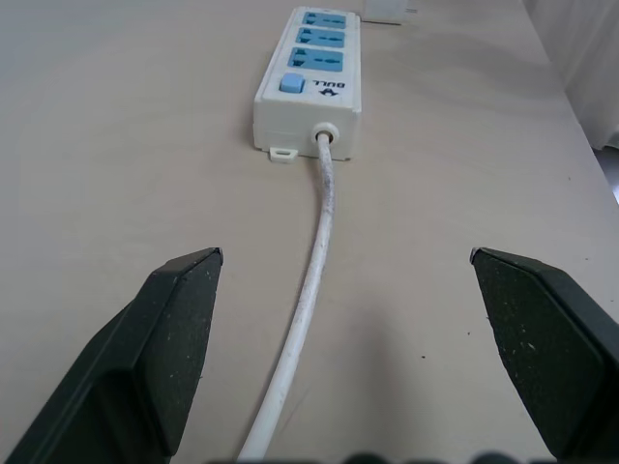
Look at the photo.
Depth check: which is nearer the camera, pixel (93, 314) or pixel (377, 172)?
Pixel (93, 314)
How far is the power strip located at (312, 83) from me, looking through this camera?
20.6 cm
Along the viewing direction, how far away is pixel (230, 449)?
11.0 cm
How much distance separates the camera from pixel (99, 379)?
5.6 cm
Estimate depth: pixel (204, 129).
23.0 cm
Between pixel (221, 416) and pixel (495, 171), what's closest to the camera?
Pixel (221, 416)
